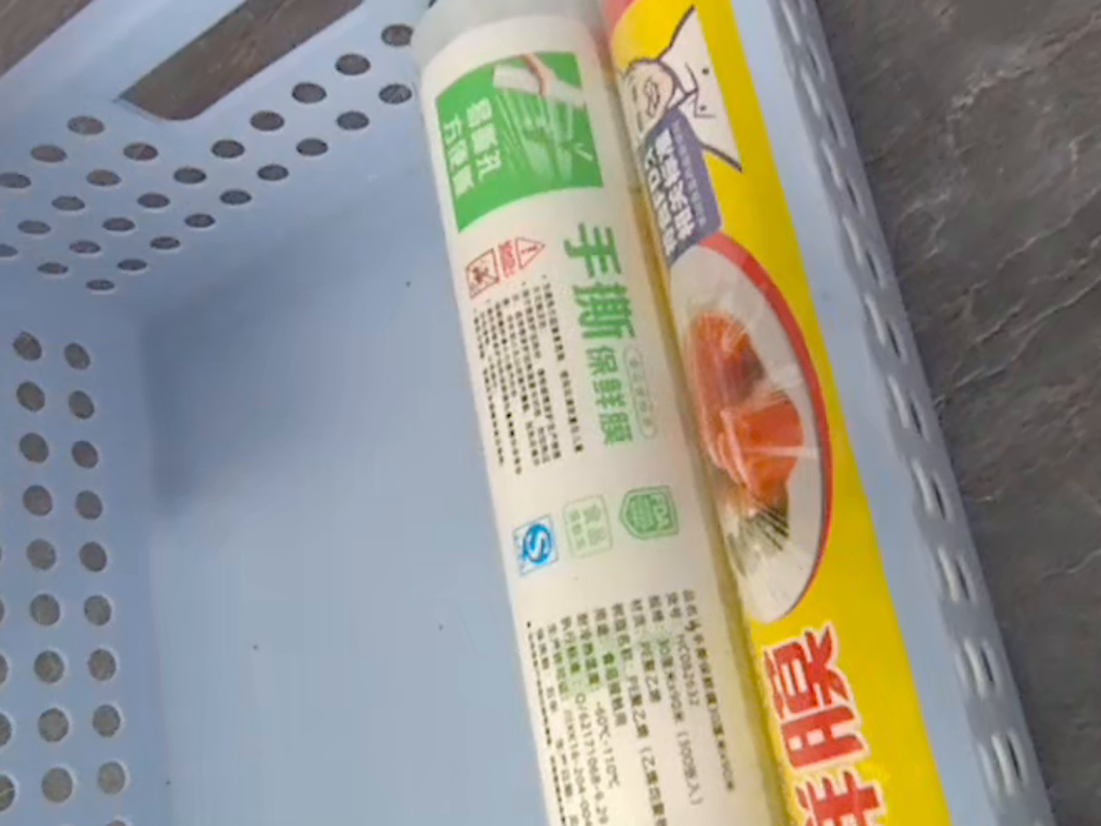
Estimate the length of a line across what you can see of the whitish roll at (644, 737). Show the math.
Real size ≈ 4.1 cm
Edge pixels: (538, 757), (758, 717)
Size in pixels = √((758 - 538)² + (757 - 717)²) = 224 px
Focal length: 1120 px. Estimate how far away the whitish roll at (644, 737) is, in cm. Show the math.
Depth = focal length · real size / size in pixels = 1120 · 4.1 / 224 = 20.5 cm
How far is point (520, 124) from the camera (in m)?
0.23
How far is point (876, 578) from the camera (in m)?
0.19
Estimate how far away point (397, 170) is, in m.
0.31
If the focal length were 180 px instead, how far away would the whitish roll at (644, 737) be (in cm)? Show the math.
Depth = focal length · real size / size in pixels = 180 · 4.1 / 224 = 3.3 cm
